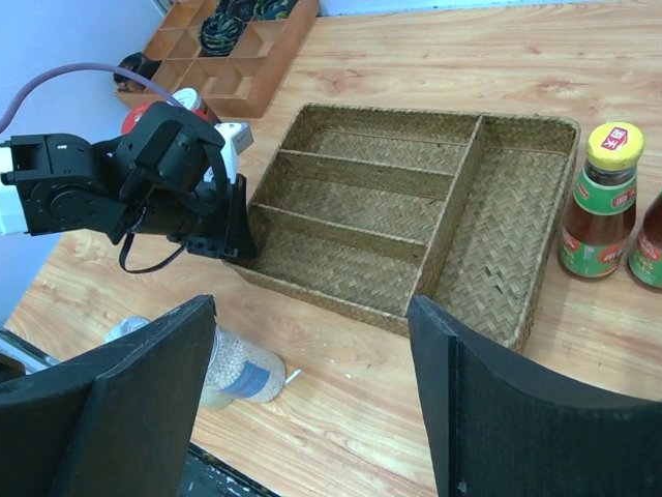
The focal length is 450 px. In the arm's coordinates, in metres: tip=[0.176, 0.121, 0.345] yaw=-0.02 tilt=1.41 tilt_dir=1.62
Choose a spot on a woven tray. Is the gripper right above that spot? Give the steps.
Woven tray: at (407, 204)
Going straight down, the gripper lands at: (452, 433)
Gap right in the image ≈ -0.020 m
Gap up in the image ≈ 0.265 m
Image right, in the arm's axes = (cos(yaw), sin(yaw)) = (cos(-0.02), sin(-0.02)) = (1.000, -0.020)
Image up, in the arm's axes = (-sin(yaw), cos(yaw)) = (0.020, 1.000)
Move = gap right · image right + gap up · image up = -0.020 · (1.000, -0.020) + 0.265 · (0.020, 1.000) = (-0.015, 0.265) m
New position = tip + move = (0.176, 0.121) + (-0.015, 0.265) = (0.161, 0.386) m
Length of the move = √((-0.015)² + 0.265²) = 0.265 m
Lined up (within 0.02 m)? 0.265 ≥ 0.02, so no
